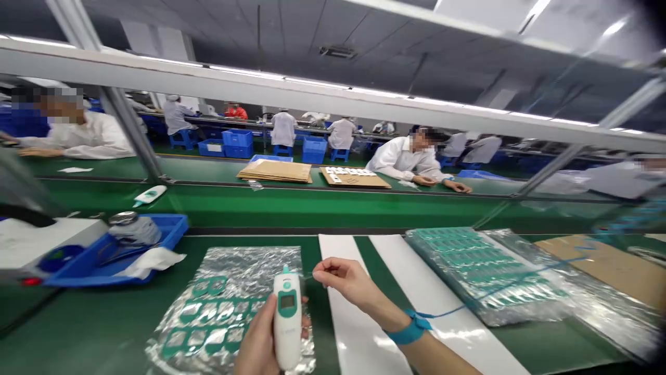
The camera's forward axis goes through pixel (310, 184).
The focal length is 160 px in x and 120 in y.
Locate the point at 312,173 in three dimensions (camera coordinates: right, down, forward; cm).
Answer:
(1.3, -9.5, 102.0)

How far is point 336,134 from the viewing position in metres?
3.378

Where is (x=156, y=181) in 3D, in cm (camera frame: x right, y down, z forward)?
(-68.8, -2.4, 71.9)

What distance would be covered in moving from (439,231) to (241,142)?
3251 mm

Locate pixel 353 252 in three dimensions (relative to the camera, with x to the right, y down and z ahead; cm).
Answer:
(12.4, 25.9, 46.6)

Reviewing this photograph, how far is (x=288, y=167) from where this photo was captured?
969 mm

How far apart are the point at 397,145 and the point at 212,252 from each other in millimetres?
1342

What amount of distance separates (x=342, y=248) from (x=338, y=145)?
3019mm

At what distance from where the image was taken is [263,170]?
88.2cm

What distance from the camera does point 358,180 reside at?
948mm

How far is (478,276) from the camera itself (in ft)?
1.224

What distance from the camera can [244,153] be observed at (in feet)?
10.453

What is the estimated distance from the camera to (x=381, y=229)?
1.828 feet

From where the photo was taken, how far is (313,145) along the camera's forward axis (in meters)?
3.138

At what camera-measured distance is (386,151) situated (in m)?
1.241

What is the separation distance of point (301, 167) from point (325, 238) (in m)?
0.612
